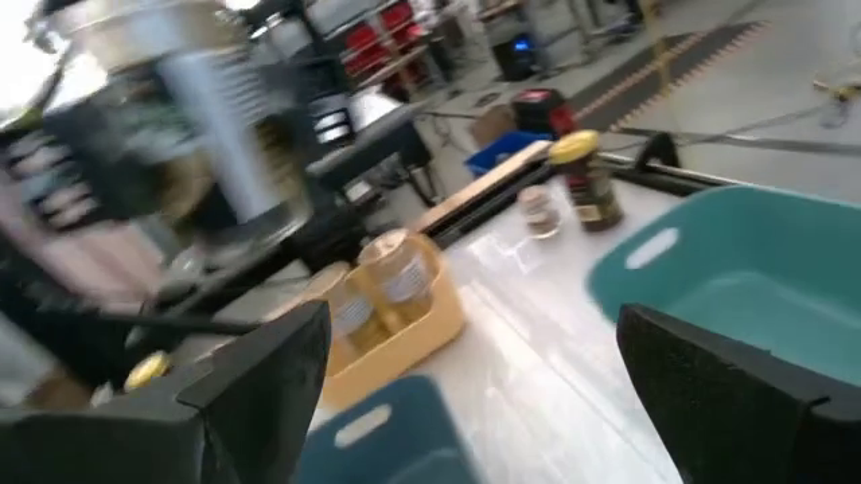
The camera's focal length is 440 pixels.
**Question:** On which side should I place a label so it stays clear of the jar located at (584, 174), right or left?
**Answer:** left

**Question:** If the image were rotated by four quarter turns, would the jar sit on the right or left?
**Answer:** right

